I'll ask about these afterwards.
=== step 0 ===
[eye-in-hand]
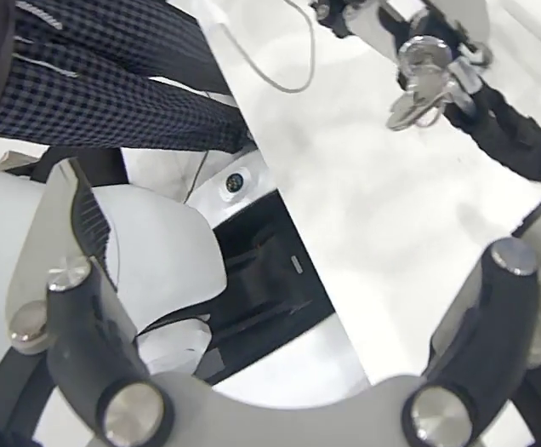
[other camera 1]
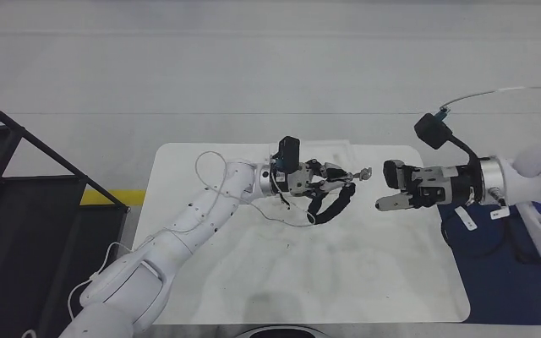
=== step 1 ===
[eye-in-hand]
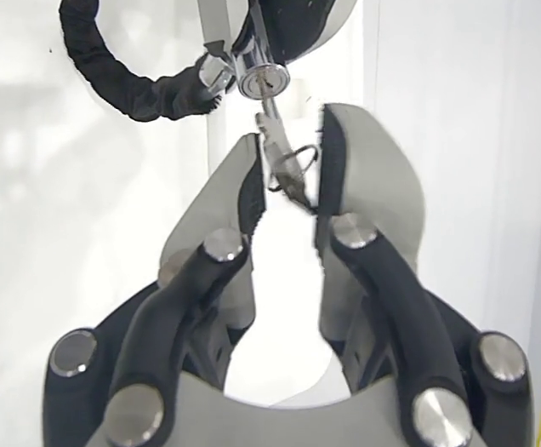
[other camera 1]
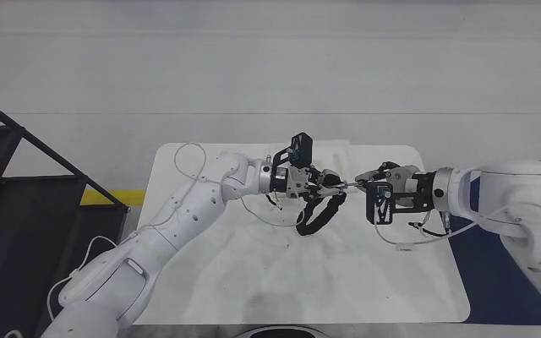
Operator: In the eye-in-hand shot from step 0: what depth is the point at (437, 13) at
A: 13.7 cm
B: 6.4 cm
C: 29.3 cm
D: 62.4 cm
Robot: A
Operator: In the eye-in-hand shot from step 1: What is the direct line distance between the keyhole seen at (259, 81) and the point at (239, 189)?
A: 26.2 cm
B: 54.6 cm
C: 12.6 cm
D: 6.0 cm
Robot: D
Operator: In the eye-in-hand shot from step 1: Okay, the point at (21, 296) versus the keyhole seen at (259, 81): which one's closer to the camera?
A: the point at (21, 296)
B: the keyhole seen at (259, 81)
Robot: B
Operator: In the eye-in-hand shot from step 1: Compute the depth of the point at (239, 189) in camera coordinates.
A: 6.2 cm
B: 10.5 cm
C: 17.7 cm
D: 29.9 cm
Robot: B
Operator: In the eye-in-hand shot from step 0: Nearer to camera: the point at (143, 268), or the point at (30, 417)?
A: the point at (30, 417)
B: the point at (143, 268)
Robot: A
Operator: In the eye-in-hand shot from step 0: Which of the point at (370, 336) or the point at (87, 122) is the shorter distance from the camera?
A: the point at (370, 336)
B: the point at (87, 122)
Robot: A
